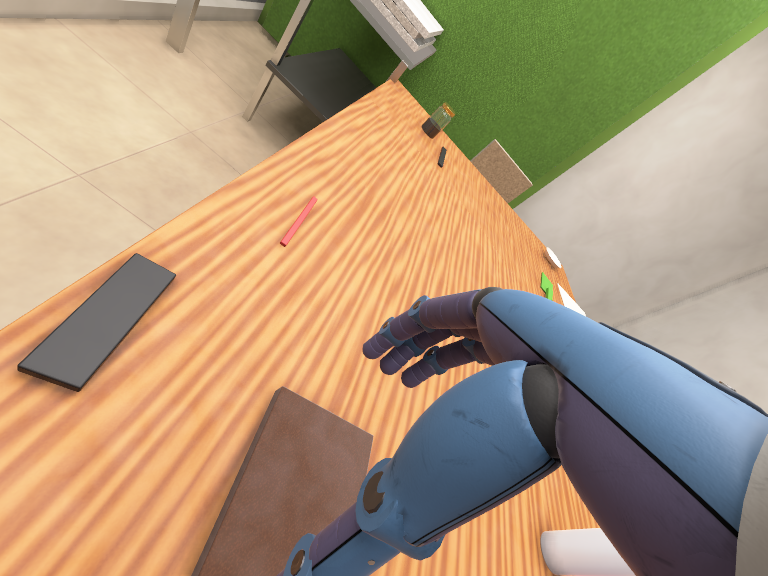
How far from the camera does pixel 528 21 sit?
2.265m

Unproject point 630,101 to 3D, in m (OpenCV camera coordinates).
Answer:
(1.832, -1.386, 2.415)

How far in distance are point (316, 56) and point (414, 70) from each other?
2.711 feet

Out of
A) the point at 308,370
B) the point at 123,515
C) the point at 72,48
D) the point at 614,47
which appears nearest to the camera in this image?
the point at 123,515

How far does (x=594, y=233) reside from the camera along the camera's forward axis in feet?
11.765

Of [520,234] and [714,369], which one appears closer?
[520,234]

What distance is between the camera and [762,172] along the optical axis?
292.5cm

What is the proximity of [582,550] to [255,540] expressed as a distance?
0.591 m

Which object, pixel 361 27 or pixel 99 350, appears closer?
pixel 99 350

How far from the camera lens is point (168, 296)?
408 mm

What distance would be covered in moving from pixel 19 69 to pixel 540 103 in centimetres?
296.7

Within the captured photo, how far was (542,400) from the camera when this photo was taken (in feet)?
0.250

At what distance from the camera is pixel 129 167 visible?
129.6cm

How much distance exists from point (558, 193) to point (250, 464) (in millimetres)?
3824

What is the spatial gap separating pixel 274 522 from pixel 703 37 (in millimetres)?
3416

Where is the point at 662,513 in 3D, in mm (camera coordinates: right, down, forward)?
(44, 35, 51)

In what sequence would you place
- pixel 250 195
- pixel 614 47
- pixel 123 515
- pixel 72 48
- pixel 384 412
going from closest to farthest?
pixel 123 515 → pixel 384 412 → pixel 250 195 → pixel 72 48 → pixel 614 47

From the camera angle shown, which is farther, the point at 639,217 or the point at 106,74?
the point at 639,217

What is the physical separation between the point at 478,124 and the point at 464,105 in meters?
0.192

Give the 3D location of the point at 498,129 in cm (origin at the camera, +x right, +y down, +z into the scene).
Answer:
(95.6, -132.3, 271.3)

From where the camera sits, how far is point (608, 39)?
223.5 centimetres

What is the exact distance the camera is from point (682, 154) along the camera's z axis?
2970 mm

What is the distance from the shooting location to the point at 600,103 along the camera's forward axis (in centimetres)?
246.1
